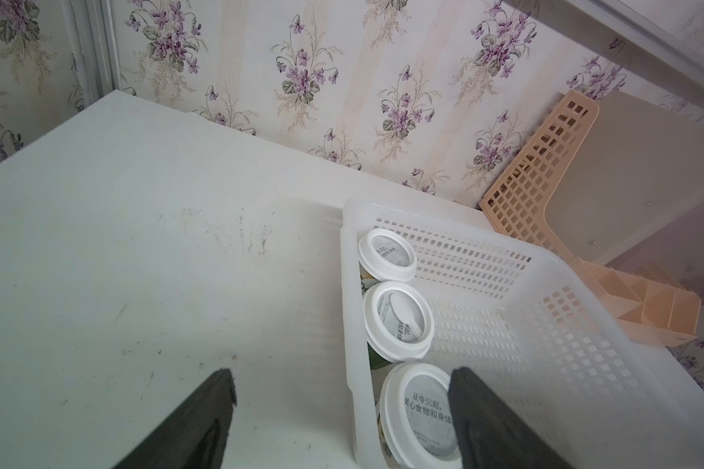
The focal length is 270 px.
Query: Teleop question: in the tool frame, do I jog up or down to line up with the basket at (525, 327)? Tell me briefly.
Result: It's down.
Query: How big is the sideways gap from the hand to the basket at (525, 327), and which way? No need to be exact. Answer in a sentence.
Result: The off-center distance of the basket at (525, 327) from the gripper centerline is 27 cm right.
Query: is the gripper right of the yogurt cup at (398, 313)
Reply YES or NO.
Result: NO
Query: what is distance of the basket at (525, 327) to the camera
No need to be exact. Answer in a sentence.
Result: In this image, the depth of the basket at (525, 327) is roughly 40 cm.
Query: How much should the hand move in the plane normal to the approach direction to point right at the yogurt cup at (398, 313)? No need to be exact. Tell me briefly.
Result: You'd move 5 cm right and 10 cm down.
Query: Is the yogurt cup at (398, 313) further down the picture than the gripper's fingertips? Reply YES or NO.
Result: NO.
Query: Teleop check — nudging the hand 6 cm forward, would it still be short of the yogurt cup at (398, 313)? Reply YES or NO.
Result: YES
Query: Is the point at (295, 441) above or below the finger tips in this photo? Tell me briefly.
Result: The point at (295, 441) appears below the finger tips in the photo.
